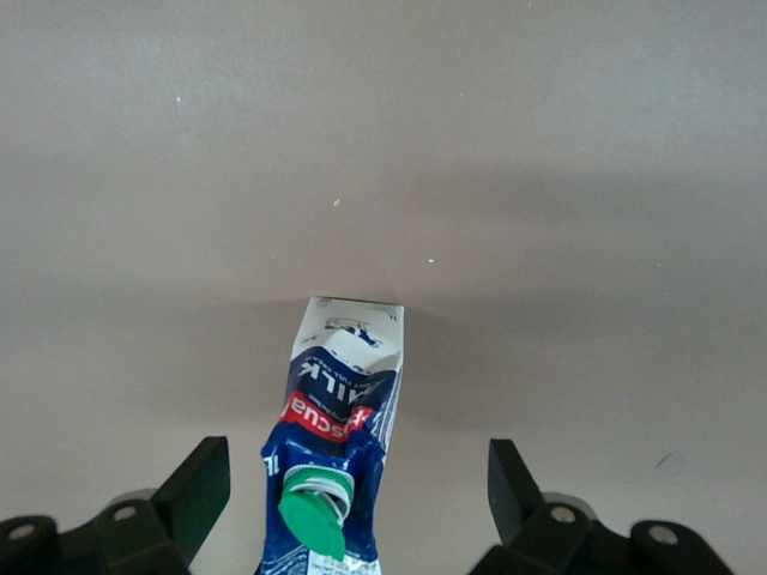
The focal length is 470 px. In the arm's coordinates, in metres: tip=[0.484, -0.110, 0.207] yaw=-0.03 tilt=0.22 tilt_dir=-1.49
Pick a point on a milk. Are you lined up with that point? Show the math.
Milk: at (340, 409)
Going straight down, the gripper lands at: (367, 288)
Offset right in the picture ~ -0.011 m
Offset up in the picture ~ -0.019 m
Picture right, in the arm's axes = (cos(yaw), sin(yaw)) = (cos(-0.03), sin(-0.03)) = (1.000, -0.030)
Picture up, in the arm's axes = (-sin(yaw), cos(yaw)) = (0.030, 1.000)
Move = offset right * picture right + offset up * picture up = -0.011 * (1.000, -0.030) + (-0.019) * (0.030, 1.000) = (-0.012, -0.019) m
Target = tip + move = (0.484, -0.110) + (-0.012, -0.019) = (0.472, -0.129) m
Length of the move = sqrt((-0.012)**2 + (-0.019)**2) = 0.022 m
Lined up (within 0.02 m)? 0.022 >= 0.02, so no
